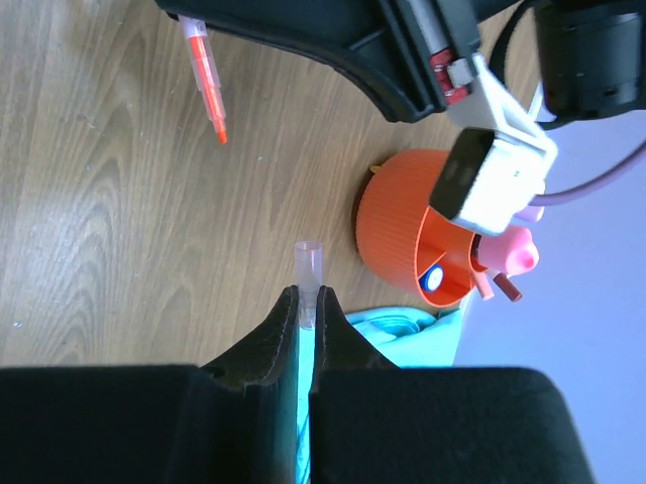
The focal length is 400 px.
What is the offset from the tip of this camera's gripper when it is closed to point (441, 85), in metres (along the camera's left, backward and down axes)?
(-0.051, -0.004, -0.081)

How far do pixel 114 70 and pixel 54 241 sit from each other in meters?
0.114

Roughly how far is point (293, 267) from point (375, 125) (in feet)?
0.535

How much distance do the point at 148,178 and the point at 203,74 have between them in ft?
0.415

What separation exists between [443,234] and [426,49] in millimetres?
234

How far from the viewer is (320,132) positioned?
35.5 centimetres

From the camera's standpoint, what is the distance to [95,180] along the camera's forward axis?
254 mm

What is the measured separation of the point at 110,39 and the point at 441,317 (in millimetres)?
498

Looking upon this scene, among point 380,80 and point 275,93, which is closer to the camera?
point 380,80

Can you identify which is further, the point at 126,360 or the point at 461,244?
the point at 461,244

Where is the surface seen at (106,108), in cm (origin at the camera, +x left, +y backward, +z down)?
(13.7, -24.6, -8.5)

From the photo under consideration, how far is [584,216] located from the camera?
1.784 ft

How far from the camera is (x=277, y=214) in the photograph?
350 mm

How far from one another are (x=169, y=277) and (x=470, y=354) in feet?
1.650

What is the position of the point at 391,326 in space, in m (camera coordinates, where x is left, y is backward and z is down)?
(-0.081, -0.491, 0.102)

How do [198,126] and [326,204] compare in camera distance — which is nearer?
[198,126]

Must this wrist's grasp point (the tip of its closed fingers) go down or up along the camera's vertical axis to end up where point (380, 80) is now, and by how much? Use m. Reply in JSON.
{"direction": "up", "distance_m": 0.085}

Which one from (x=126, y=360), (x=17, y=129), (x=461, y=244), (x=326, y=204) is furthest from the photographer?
(x=326, y=204)

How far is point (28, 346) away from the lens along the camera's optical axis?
10.10 inches

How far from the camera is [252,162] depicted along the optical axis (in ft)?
1.054

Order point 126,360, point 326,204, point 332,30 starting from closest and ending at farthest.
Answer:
point 332,30 < point 126,360 < point 326,204

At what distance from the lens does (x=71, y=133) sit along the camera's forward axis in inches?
9.38

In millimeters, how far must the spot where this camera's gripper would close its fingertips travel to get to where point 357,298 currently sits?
312

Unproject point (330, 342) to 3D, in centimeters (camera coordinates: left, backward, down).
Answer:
(-0.1, -9.2, 2.3)

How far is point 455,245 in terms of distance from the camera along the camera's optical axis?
35.2 cm

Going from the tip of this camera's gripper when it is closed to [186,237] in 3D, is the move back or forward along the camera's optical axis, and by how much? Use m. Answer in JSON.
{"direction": "forward", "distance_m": 0.155}

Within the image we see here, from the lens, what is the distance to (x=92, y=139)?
0.807 ft
